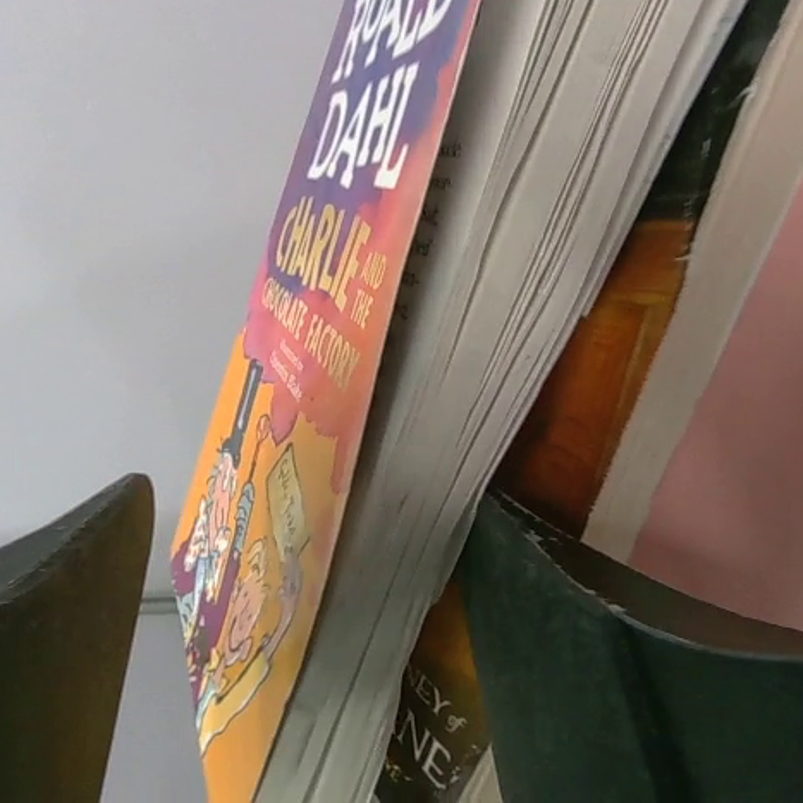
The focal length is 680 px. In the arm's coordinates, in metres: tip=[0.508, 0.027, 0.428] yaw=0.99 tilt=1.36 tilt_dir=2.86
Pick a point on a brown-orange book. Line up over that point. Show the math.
Brown-orange book: at (619, 346)
Going straight down, the gripper lands at: (301, 487)
Gap right in the picture: about 0.064 m
Gap up in the picture: about 0.018 m
Picture right, in the arm's axes = (cos(yaw), sin(yaw)) = (cos(0.99), sin(0.99)) = (0.549, 0.836)
Picture up, in the arm's axes = (-sin(yaw), cos(yaw)) = (-0.836, 0.549)
Move = gap right * picture right + gap up * picture up = 0.064 * (0.549, 0.836) + 0.018 * (-0.836, 0.549) = (0.020, 0.063) m
Goal = tip + move = (0.508, 0.027) + (0.020, 0.063) = (0.528, 0.090) m
Distance to move = sqrt(0.020^2 + 0.063^2) = 0.066 m
Already lined up (within 0.02 m)? 0.066 >= 0.02, so no
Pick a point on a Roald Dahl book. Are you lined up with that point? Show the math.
Roald Dahl book: at (353, 236)
Going straight down, the gripper lands at: (301, 487)
Gap right in the picture: about 0.030 m
Gap up in the picture: about 0.046 m
Picture right, in the arm's axes = (cos(yaw), sin(yaw)) = (cos(0.99), sin(0.99)) = (0.549, 0.836)
Picture up, in the arm's axes = (-sin(yaw), cos(yaw)) = (-0.836, 0.549)
Move = gap right * picture right + gap up * picture up = 0.030 * (0.549, 0.836) + 0.046 * (-0.836, 0.549) = (-0.022, 0.050) m
Goal = tip + move = (0.508, 0.027) + (-0.022, 0.050) = (0.486, 0.077) m
Distance to move = sqrt((-0.022)^2 + 0.050^2) = 0.055 m
Lined up (within 0.02 m)? 0.055 >= 0.02, so no
